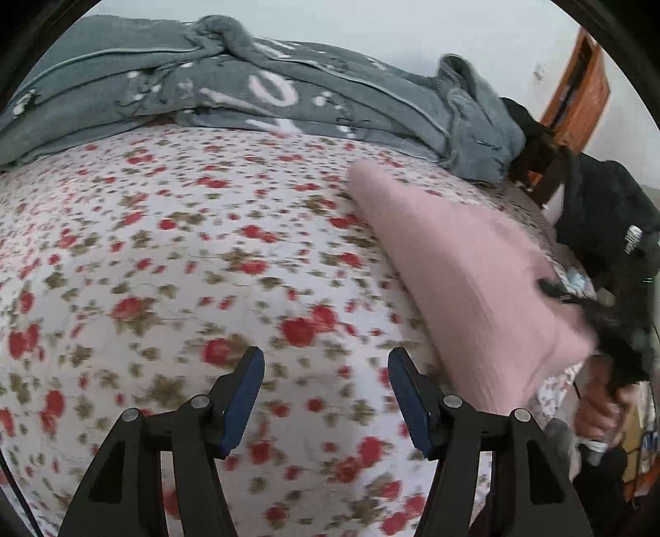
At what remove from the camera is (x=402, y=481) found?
12.5 cm

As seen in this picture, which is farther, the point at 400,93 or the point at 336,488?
the point at 400,93

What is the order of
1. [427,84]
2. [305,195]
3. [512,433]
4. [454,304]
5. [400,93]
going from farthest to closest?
1. [427,84]
2. [400,93]
3. [305,195]
4. [454,304]
5. [512,433]

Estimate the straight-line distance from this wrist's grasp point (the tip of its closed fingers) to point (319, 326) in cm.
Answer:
3.5

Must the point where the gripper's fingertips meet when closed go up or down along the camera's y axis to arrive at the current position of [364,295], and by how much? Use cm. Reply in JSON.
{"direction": "up", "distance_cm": 2.9}

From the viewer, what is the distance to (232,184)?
0.255 metres

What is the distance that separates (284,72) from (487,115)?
21.11 inches

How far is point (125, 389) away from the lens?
0.101 m

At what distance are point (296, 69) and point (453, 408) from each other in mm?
528

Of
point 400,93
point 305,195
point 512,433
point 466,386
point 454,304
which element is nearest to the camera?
point 512,433

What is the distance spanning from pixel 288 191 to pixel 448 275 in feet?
0.654

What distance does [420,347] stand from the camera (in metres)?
0.175

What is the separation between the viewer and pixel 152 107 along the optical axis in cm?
27.6

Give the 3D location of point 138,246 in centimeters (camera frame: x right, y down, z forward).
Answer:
(-15.2, -3.3, 16.4)

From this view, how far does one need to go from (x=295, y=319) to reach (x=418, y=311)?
0.327ft

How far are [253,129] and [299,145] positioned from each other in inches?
3.66

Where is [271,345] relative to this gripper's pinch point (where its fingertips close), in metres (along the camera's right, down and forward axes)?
(-0.032, 0.000, 0.016)

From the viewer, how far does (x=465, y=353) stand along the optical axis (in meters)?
0.141

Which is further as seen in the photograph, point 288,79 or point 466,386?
point 288,79

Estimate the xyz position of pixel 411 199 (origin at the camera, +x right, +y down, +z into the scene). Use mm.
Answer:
(81, -82, 221)

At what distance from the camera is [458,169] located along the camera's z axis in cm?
55.4

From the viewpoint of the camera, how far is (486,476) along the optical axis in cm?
13.1

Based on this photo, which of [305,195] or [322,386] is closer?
[322,386]

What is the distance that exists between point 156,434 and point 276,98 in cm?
47.9

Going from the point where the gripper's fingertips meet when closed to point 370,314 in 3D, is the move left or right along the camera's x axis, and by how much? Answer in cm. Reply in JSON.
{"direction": "right", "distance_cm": 3.3}

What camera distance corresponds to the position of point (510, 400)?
0.367 ft

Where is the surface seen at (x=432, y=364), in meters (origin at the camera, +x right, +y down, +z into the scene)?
(0.080, 0.057, 0.170)
